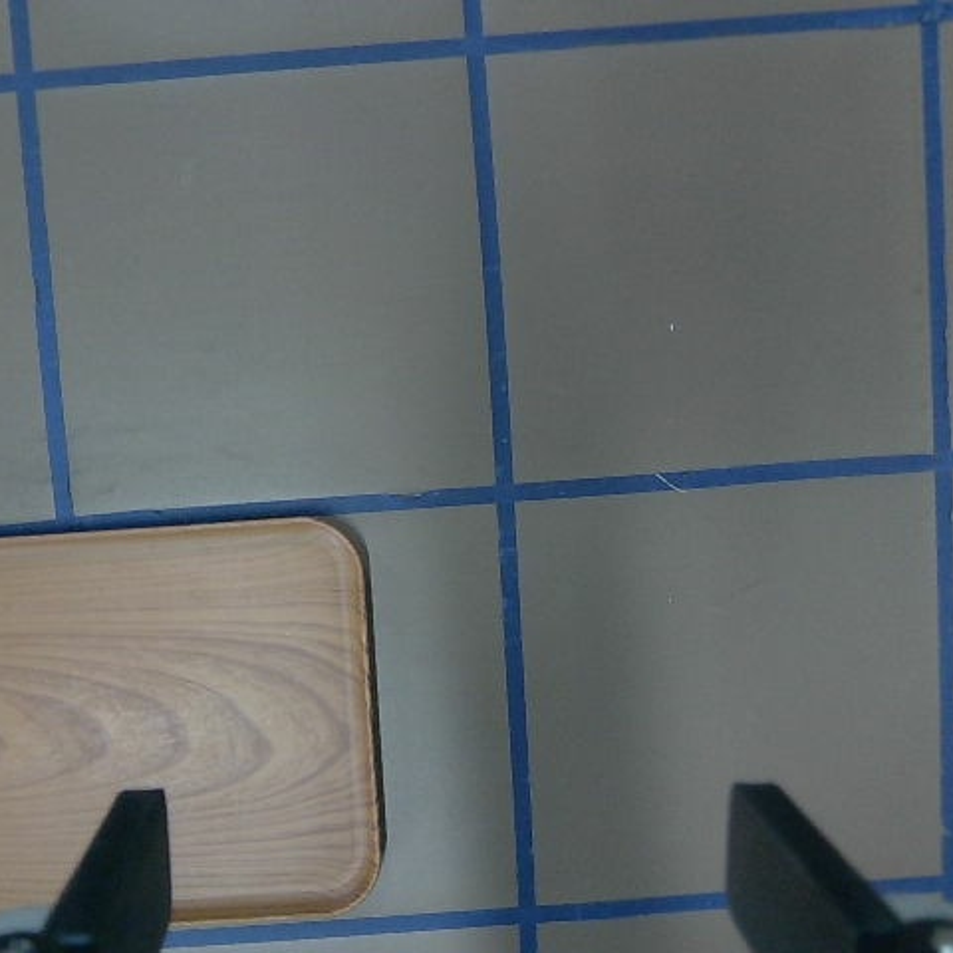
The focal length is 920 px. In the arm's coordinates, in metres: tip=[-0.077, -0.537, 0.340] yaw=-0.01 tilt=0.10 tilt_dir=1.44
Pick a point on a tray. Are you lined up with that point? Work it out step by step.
Tray: at (0, 683)
Where the gripper would land: (391, 574)
Offset right in the image ≈ -0.218 m
Offset up in the image ≈ -0.056 m
Image right, in the arm's axes = (cos(yaw), sin(yaw)) = (cos(-0.01), sin(-0.01)) = (1.000, -0.010)
Image up, in the arm's axes = (-sin(yaw), cos(yaw)) = (0.010, 1.000)
Move = offset right × image right + offset up × image up = -0.218 × (1.000, -0.010) + (-0.056) × (0.010, 1.000) = (-0.219, -0.054) m
New position = tip + move = (-0.077, -0.537) + (-0.219, -0.054) = (-0.296, -0.591) m
Length of the move = √((-0.219)² + (-0.054)²) = 0.226 m
Lined up (within 0.02 m)? 0.226 ≥ 0.02, so no
